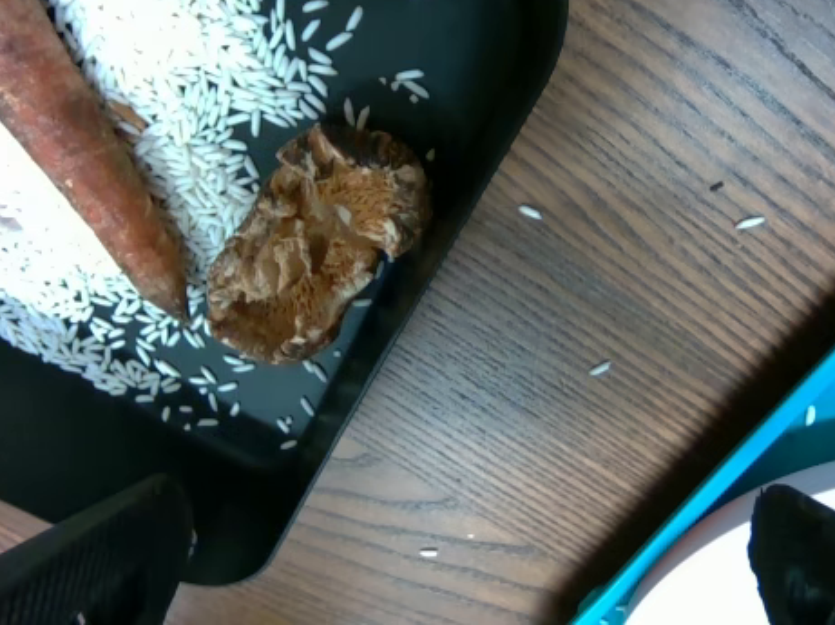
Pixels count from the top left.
Measured from the fingertips, the sausage near <82, 136> is 5 in away.
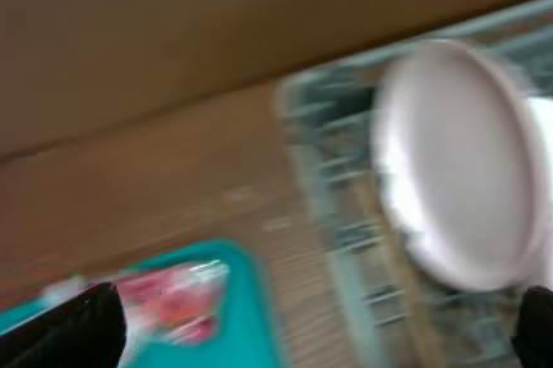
Measured from the fingertips, the white plate near <464, 164> is 10 in away.
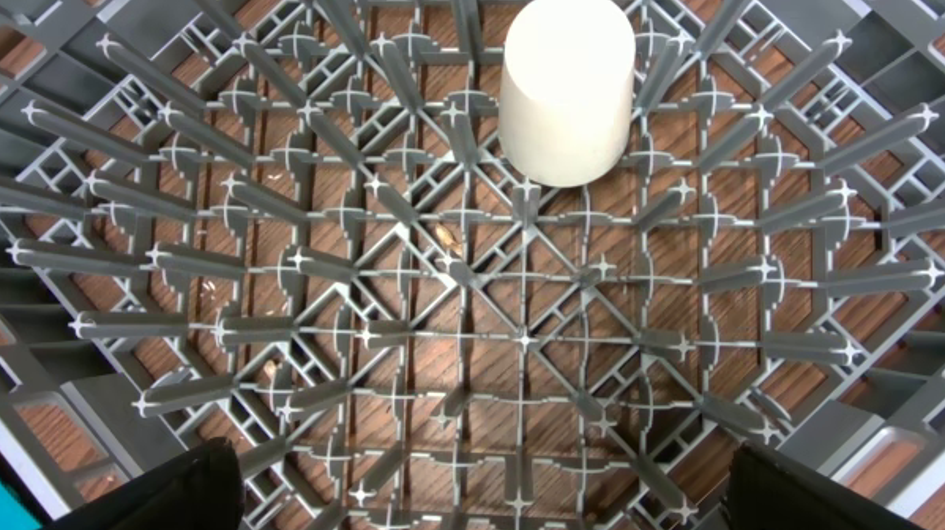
Measured from the fingertips, the white cup near <570, 85> is 7 in away.
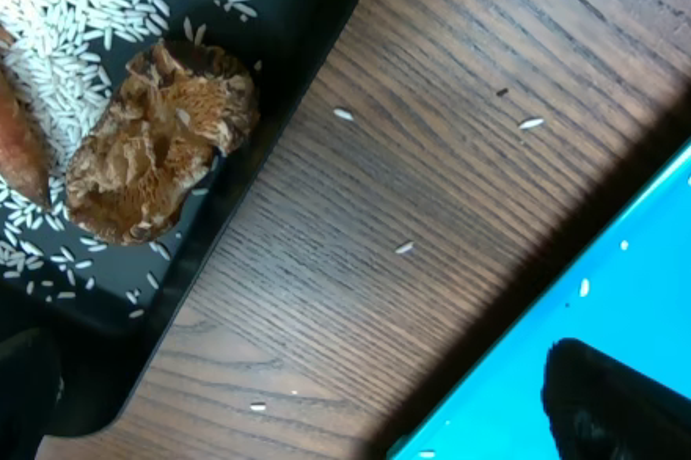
Measured from the fingertips, the black tray near <305, 36> is 4 in away.
